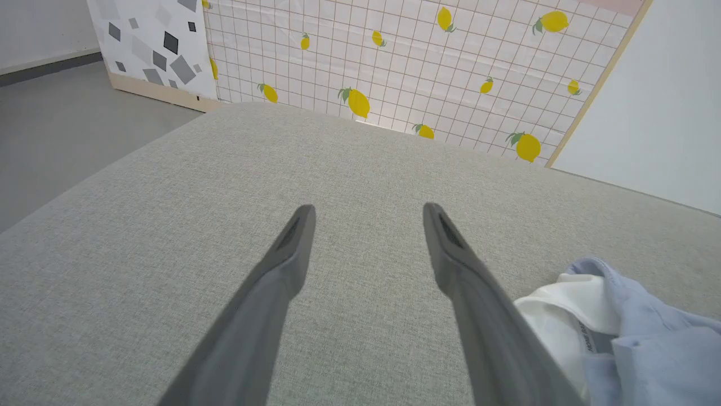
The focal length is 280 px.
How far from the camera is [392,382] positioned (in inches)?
6.72

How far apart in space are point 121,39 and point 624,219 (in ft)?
5.23

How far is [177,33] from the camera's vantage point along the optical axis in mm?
968

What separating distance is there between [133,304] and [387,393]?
182 millimetres

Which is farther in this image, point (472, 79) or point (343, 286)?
point (472, 79)

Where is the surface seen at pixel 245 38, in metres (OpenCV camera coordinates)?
(-0.389, -0.526, 0.924)

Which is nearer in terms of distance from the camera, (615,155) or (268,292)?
(268,292)

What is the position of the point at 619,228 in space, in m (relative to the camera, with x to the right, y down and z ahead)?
(0.319, 0.045, 0.324)

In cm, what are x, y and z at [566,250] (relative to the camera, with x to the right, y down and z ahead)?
(21.1, 6.0, 27.4)

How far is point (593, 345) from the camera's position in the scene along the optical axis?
19.3 centimetres

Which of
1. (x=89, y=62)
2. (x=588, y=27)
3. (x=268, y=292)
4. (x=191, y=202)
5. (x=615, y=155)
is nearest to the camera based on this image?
(x=268, y=292)

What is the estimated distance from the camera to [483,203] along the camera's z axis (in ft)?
1.04

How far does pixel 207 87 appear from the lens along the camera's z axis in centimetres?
107.1

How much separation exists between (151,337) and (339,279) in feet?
0.43

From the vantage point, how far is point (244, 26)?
90.1cm

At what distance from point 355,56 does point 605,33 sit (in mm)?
690

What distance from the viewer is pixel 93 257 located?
0.678ft

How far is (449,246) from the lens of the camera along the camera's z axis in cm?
8.3

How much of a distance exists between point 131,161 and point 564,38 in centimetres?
99.5

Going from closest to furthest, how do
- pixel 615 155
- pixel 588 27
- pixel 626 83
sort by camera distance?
pixel 588 27, pixel 626 83, pixel 615 155

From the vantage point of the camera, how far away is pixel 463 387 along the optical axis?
0.17 meters

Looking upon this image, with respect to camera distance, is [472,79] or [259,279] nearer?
[259,279]

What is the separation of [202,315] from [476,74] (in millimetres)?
904
